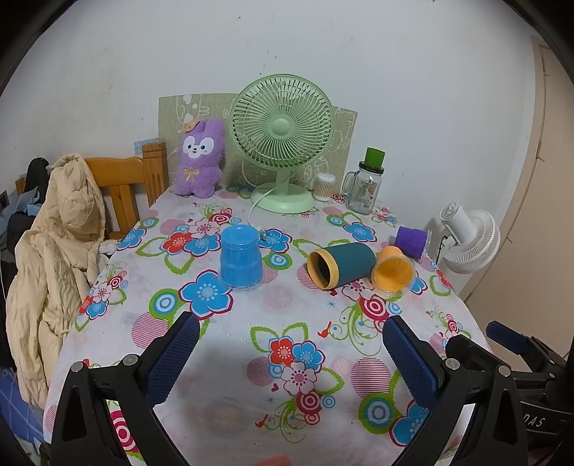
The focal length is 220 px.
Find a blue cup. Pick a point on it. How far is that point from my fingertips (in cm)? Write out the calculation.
Where the fingertips would meet: at (288, 307), depth ≈ 13.1 cm
Blue cup: at (242, 266), depth ≈ 30.1 cm
Forward = object depth - fingertip depth = 30.1 - 13.1 = 17.0 cm
Right of the fingertips ≈ -6.5 cm
Down from the fingertips ≈ -1.3 cm
Distance = sqrt(forward^2 + right^2 + down^2) = sqrt(17.0^2 + (-6.5)^2 + (-1.3)^2) = 18.2 cm
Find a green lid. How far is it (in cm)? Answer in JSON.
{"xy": [373, 157], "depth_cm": 52.5}
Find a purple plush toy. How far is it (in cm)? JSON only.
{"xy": [202, 146], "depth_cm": 50.5}
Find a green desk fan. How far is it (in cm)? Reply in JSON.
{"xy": [282, 118], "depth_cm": 37.2}
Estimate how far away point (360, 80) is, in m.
0.488
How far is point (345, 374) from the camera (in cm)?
23.4
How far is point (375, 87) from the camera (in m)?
0.501
